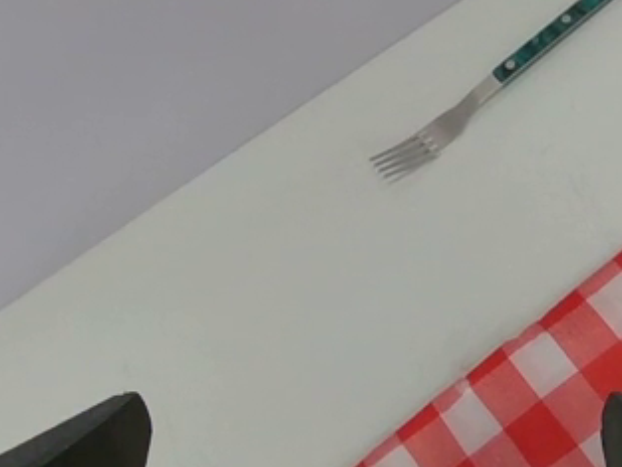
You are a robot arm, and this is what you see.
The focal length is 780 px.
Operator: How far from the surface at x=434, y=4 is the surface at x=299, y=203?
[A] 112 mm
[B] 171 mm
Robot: [B]
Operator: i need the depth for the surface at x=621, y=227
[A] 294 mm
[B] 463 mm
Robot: [B]
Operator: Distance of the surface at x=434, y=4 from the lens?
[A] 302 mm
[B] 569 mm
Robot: [B]
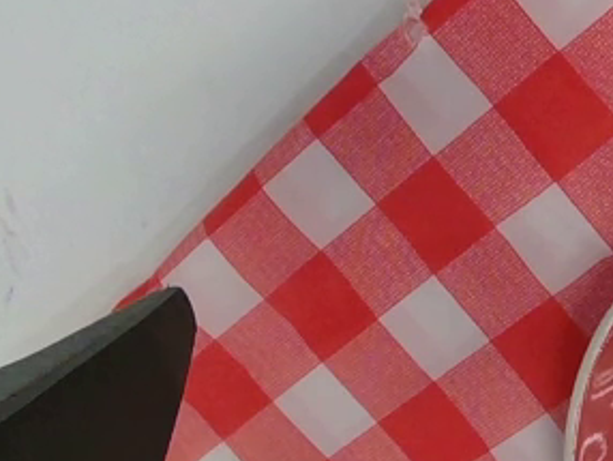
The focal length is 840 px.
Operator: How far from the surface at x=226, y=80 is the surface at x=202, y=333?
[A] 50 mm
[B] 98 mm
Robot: [B]
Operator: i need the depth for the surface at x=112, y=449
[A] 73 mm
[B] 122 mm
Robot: [B]
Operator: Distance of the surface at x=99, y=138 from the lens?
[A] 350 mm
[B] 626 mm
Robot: [A]
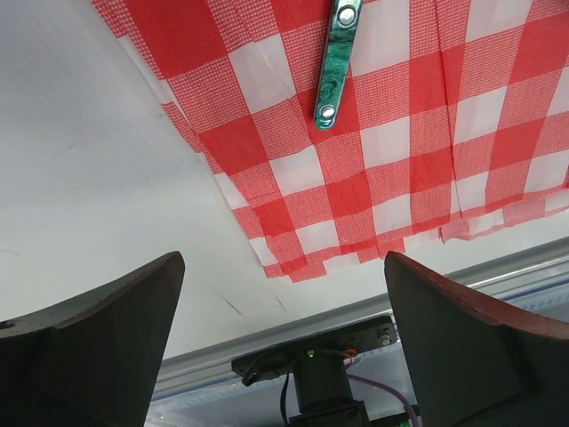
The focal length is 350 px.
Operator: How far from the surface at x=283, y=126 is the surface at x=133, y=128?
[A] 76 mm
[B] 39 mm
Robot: [A]
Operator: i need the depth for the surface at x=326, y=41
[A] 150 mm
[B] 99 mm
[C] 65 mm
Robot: [A]
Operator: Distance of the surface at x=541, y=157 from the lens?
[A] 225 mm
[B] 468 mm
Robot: [A]
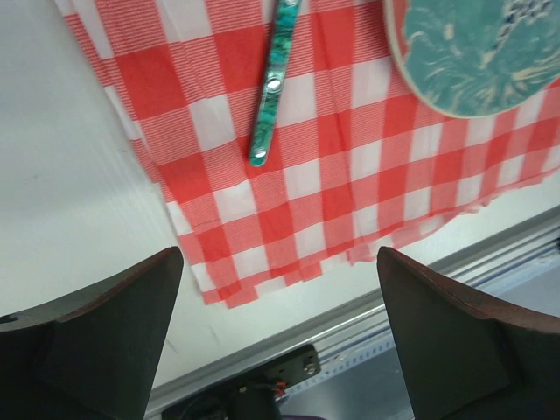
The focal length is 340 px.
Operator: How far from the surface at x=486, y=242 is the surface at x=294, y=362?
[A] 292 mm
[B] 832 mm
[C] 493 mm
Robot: [A]
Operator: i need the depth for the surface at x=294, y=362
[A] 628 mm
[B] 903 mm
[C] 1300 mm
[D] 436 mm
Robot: [D]
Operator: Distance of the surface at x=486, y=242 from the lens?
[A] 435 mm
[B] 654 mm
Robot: [A]
